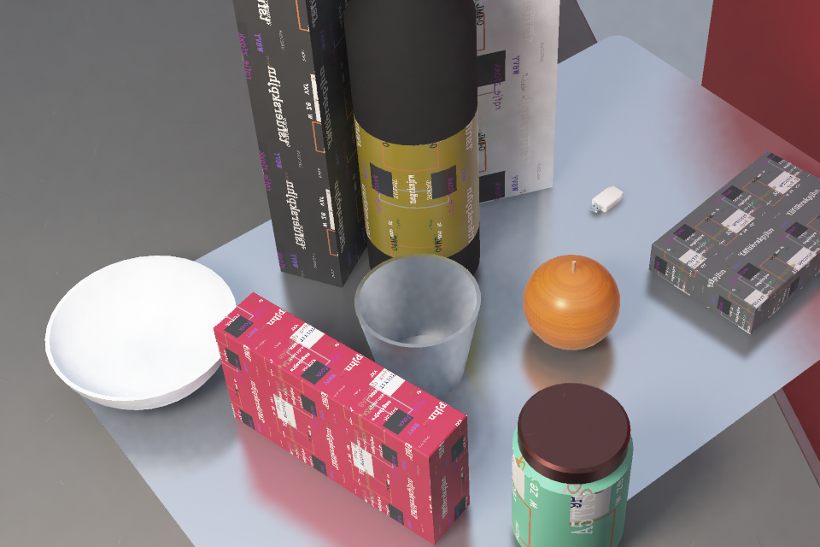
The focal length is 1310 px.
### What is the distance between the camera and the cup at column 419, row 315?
Approximately 966 millimeters

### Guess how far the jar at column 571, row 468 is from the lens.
Approximately 762 millimeters

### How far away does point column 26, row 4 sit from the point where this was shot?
Approximately 1305 millimeters

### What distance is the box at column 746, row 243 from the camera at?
Approximately 990 millimeters

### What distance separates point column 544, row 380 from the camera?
Approximately 947 millimeters

